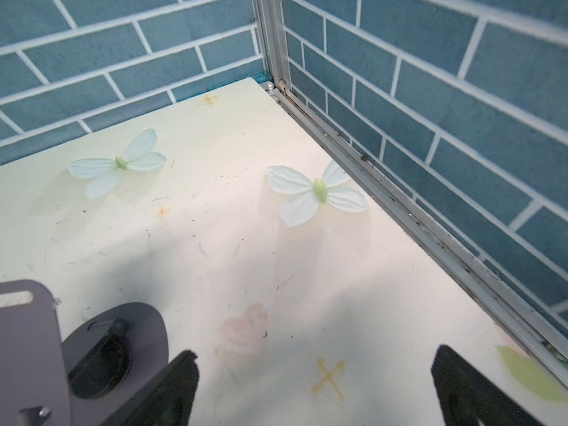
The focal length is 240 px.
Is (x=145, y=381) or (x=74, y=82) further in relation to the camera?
(x=74, y=82)

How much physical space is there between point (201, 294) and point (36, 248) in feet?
0.585

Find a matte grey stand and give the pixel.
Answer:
(12,350)

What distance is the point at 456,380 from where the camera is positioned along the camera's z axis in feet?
0.223

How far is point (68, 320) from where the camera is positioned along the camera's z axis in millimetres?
206

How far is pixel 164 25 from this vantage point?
351mm

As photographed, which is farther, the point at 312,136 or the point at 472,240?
the point at 312,136

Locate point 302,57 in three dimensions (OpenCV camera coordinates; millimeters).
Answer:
(32, -220, 371)

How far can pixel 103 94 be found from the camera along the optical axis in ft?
1.217

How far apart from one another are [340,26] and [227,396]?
34.2 centimetres

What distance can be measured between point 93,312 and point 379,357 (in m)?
0.222

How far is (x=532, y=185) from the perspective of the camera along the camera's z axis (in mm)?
153

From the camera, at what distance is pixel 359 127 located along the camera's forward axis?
31.6cm

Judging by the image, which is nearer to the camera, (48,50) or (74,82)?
(48,50)

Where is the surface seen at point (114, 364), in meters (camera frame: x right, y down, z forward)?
(-0.115, 0.097, 0.175)

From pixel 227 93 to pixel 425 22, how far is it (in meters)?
0.284

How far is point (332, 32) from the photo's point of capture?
28.7cm

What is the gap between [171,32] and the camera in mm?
359
